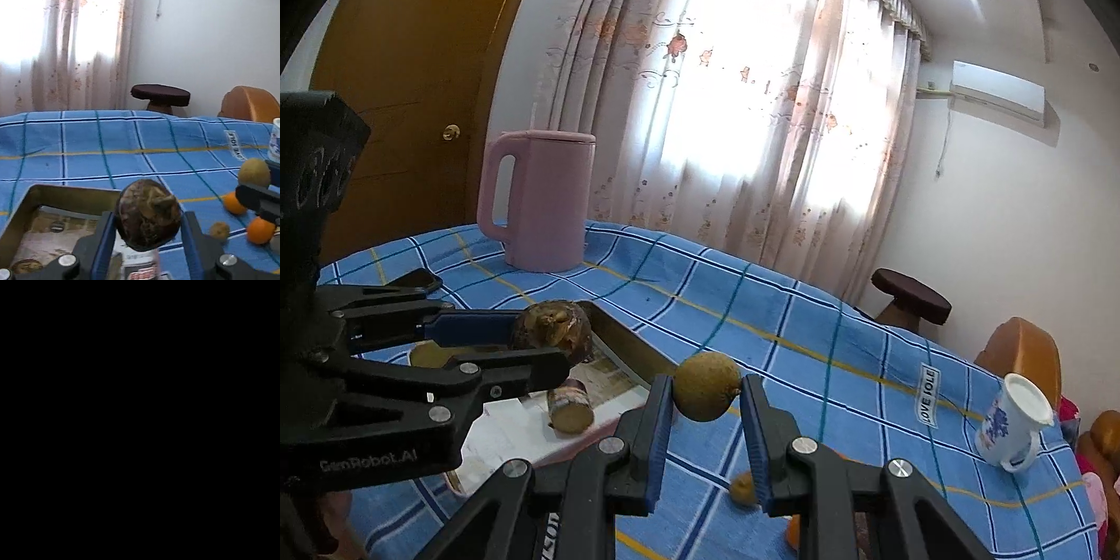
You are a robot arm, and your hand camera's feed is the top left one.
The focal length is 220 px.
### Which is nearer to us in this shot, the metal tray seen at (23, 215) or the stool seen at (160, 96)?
The metal tray.

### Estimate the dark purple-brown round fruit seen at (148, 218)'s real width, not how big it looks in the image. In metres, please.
0.035 metres.

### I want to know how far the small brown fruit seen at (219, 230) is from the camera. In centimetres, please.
25.1 centimetres.

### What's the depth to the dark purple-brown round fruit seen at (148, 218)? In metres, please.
0.110 metres.

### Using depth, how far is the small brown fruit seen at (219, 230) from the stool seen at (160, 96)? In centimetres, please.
195.6 centimetres.

